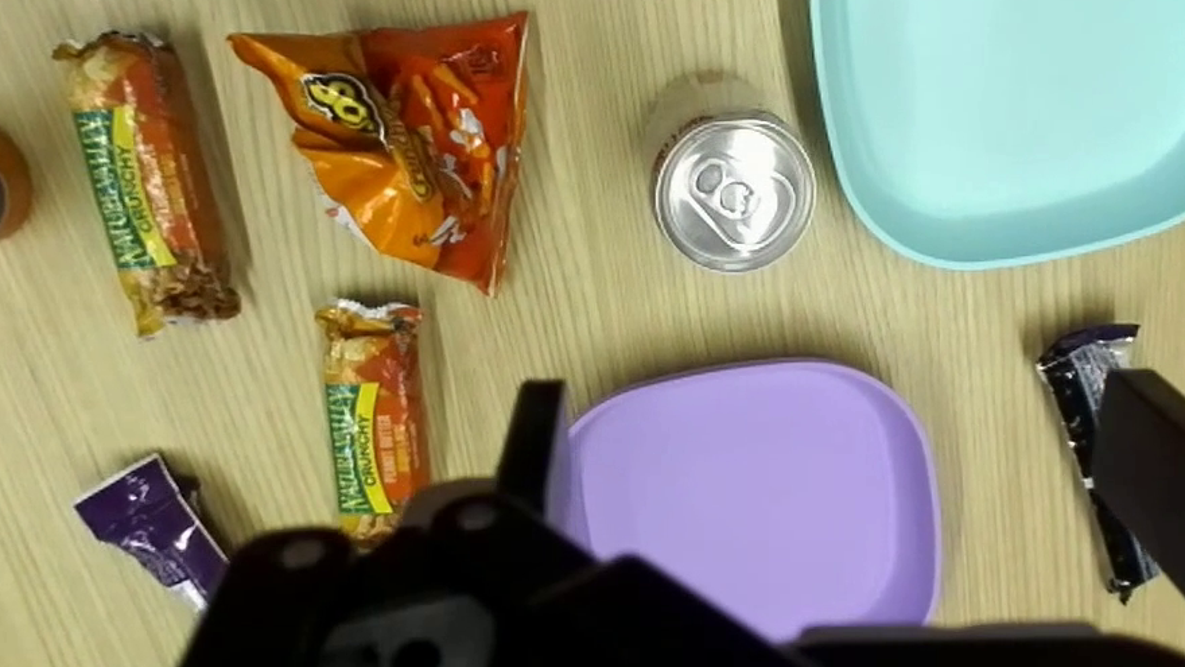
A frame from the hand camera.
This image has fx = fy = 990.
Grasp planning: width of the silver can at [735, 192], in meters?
I'd put it at 0.054 meters.
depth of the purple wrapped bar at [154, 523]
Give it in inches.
17.8 inches or so.
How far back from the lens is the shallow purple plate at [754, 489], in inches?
Close to 19.1 inches.
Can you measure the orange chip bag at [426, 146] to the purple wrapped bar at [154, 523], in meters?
My estimate is 0.228 meters.
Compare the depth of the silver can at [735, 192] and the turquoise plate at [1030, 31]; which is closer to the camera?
The silver can is nearer the lens.
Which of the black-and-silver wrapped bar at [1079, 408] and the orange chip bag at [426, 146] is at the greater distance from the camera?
The black-and-silver wrapped bar is further away.
